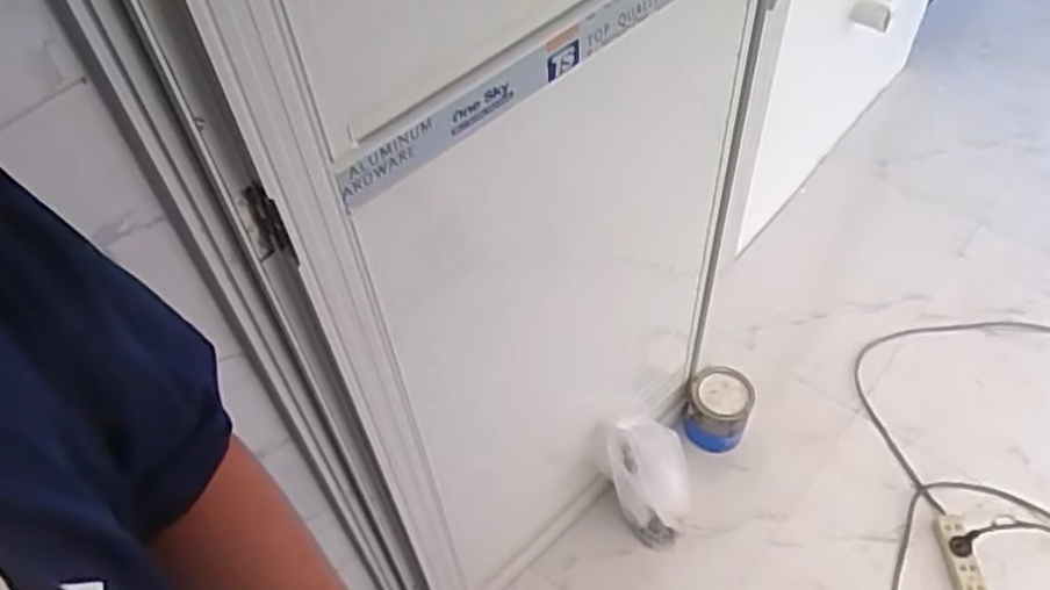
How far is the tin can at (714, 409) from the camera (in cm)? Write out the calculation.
Edge pixels: (718, 365), (718, 453)
Real size: about 15.8 cm
Size in pixels = 453 - 365 = 88 px
Focal length: about 840 px
Distance from the camera = focal length * real size / size in pixels = 840 * 15.8 / 88 = 150.8 cm
